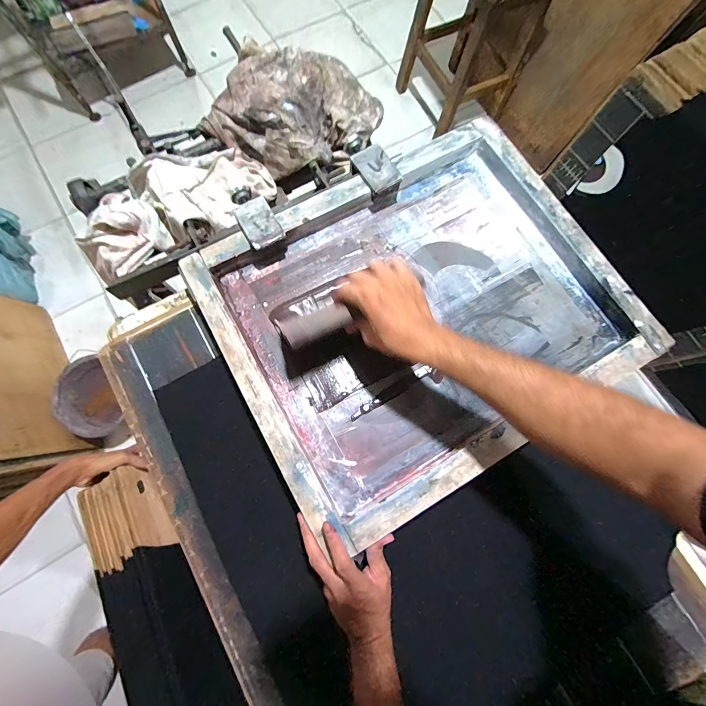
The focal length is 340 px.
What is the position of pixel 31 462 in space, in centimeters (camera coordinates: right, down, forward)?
(-92.3, 31.5, 96.7)

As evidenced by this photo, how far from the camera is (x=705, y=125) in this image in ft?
2.781

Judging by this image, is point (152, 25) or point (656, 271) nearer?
point (656, 271)

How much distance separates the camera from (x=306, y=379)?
490 millimetres

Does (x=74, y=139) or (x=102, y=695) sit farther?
(x=74, y=139)

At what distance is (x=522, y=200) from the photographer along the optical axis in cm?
55.9

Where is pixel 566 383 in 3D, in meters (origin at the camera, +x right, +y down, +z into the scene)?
(0.197, 0.029, 0.311)

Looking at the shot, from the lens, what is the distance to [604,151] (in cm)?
102.9

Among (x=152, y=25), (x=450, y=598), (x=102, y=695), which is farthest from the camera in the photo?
(x=152, y=25)

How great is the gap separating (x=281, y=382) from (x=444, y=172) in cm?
45.5

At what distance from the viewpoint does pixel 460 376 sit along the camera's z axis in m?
0.350

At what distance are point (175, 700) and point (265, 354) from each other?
0.613 m

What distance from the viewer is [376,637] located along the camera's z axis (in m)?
0.389

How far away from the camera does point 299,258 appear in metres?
0.542

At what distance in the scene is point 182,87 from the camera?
156.9 cm

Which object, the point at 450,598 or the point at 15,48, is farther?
the point at 15,48

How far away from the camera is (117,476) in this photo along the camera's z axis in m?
0.637

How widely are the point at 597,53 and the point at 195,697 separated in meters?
2.029

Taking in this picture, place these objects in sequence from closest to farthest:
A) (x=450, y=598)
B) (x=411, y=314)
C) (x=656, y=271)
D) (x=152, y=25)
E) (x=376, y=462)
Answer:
(x=411, y=314) → (x=376, y=462) → (x=450, y=598) → (x=656, y=271) → (x=152, y=25)

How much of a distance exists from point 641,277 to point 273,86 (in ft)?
4.129

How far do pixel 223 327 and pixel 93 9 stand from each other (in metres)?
1.773

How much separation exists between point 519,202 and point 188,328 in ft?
1.881

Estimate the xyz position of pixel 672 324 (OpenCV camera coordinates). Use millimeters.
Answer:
(1061, -95, 1119)
